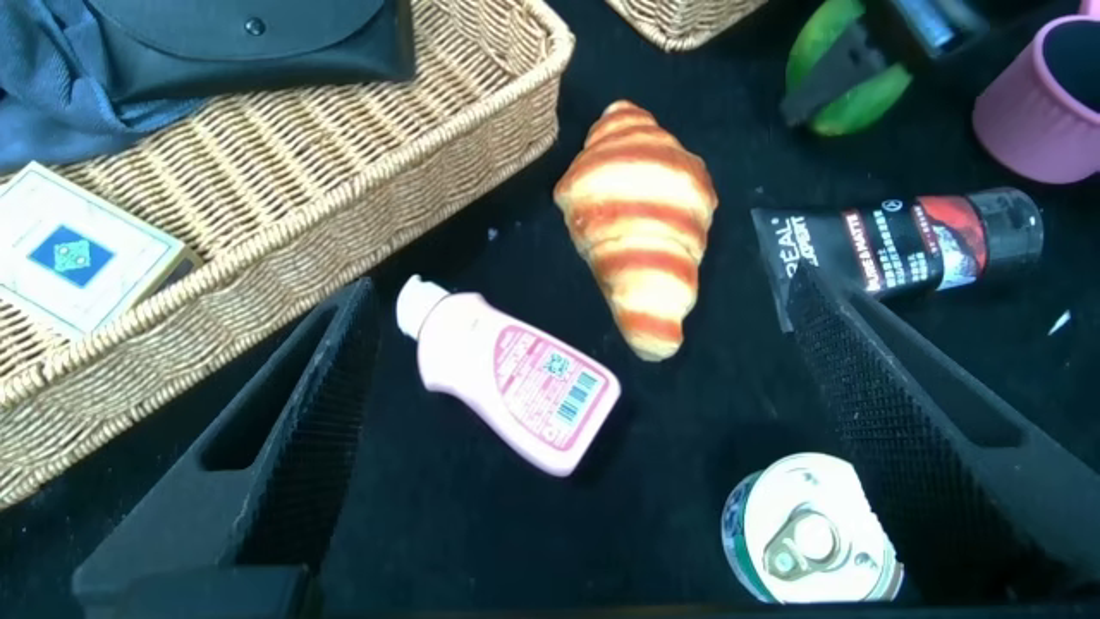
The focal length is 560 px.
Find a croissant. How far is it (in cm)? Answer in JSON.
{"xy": [636, 198], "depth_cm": 27.2}
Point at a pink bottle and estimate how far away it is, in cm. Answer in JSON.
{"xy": [540, 392], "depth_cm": 24.6}
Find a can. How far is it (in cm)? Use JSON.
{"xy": [808, 547], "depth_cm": 22.5}
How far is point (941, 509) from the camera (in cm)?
7.6
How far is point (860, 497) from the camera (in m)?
0.231
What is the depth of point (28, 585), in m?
0.233
